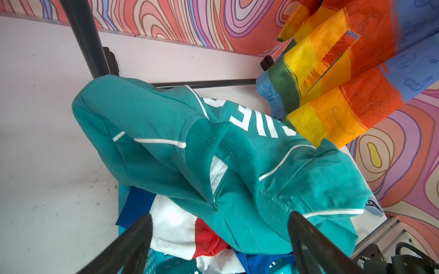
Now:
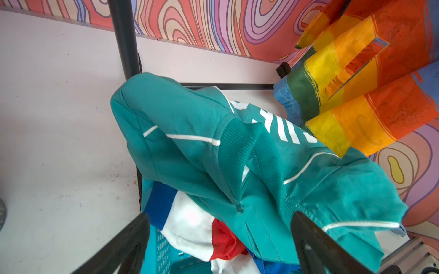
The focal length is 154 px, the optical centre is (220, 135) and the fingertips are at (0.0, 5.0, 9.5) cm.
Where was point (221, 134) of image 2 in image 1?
[186, 136]
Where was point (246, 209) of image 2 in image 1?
[223, 207]
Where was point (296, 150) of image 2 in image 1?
[274, 144]
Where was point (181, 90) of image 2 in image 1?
[146, 92]
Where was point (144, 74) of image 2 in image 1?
[107, 76]
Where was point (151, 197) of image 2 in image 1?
[128, 202]
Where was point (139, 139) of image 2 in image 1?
[108, 145]
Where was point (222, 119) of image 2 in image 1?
[186, 120]
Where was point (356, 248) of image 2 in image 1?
[333, 234]
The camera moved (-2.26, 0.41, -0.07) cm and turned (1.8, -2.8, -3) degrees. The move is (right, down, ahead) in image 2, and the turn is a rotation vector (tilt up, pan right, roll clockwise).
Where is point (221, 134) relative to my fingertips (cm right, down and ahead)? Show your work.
Match in image 1: (186, 136)
Lens distortion: small
Without the rotation = (186, 136) rotated by (-1.8, 2.8, 3) degrees = (194, 139)
Disparity in x = 194 - 221 = -27 px
Pixels from centre = 194 - 220 = -26 px
Depth = (focal length * move right - pixels from centre * move ahead) / disparity = (154 * (-2.26) - (-26) * (-0.07)) / (-27) = (-348.04 - 1.82) / (-27) = -349.86 / (-27) = 13.0 cm
Right of the camera = (x - centre x) * depth / focal length = (221 - 220) * 13.0 / 154 = 0.1 cm
Down from the camera = (y - centre y) * depth / focal length = (134 - 135) * 13.0 / 154 = -0.1 cm
From the fingertips = (right, down, depth) - fingertips = (0.1, -0.1, 13.0) - (0.0, 5.0, 9.5) = (0.1, -5.1, 3.5) cm
Between the fingers? no
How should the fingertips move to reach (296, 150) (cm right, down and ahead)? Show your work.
Match in image 1: (274, 144)
Lens distortion: small
Without the rotation = (274, 144) rotated by (-1.8, 2.8, 3) degrees = (282, 152)
Disparity in x = 282 - 296 = -14 px
Pixels from centre = 282 - 220 = 62 px
Depth = (focal length * move right - pixels from centre * move ahead) / disparity = (154 * (-2.26) - 62 * (-0.07)) / (-14) = (-348.04 - (-4.34)) / (-14) = -343.7 / (-14) = 24.6 cm
Right of the camera ~ 12.1 cm
Down from the camera ~ 2.2 cm
From the fingertips = (right, down, depth) - fingertips = (12.1, 2.2, 24.6) - (0.0, 5.0, 9.5) = (12.1, -2.8, 15.1) cm
Between the fingers? no
